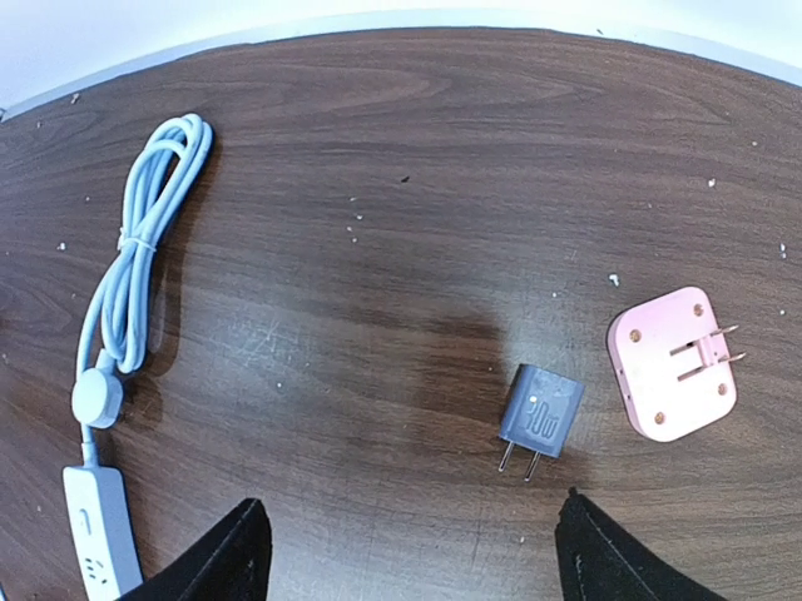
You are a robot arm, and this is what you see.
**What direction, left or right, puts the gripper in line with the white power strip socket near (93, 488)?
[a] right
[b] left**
b

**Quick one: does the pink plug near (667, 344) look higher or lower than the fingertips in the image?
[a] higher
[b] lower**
a

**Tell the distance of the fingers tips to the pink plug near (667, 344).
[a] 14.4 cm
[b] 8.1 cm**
a

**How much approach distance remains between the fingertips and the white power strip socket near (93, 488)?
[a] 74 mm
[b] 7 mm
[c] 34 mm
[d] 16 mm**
a

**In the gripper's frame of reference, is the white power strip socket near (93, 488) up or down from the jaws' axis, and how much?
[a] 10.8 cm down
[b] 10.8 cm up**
a

